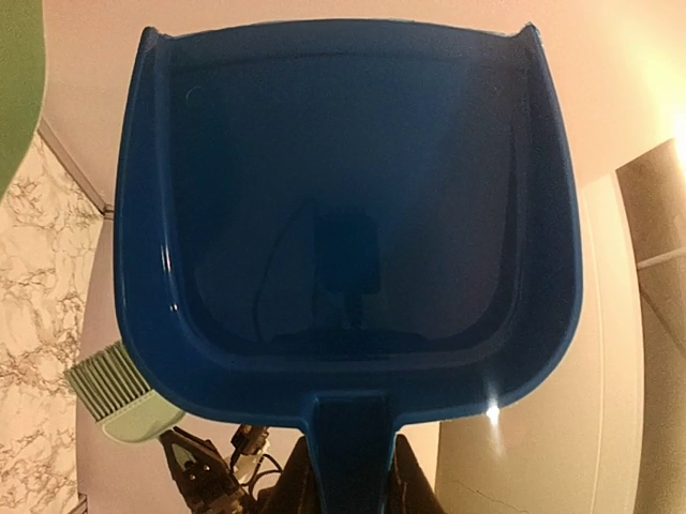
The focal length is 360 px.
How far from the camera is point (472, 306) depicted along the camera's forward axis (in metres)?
0.097

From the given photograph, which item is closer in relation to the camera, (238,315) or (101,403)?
(238,315)

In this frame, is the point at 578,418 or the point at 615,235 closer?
the point at 578,418

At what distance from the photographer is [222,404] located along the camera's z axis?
0.076 m

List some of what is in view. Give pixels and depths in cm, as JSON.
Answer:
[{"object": "pan", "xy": [343, 214], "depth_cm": 9.7}]

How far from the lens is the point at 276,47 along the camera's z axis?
0.095m

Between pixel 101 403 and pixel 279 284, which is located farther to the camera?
pixel 101 403

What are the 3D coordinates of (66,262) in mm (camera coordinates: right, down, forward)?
(-569, -3, 575)

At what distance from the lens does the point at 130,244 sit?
8.1cm

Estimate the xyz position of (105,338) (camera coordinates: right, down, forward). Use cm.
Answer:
(-58.6, 17.9, 72.1)

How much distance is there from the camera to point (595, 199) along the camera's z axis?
165.8 cm

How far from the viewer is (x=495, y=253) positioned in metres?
0.097

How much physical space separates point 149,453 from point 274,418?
855 mm

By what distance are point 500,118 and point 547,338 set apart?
2.57 inches

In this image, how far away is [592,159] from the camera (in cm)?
52.7

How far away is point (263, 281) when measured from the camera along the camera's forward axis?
3.83 inches

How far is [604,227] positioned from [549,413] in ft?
3.382

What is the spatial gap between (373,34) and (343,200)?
53mm
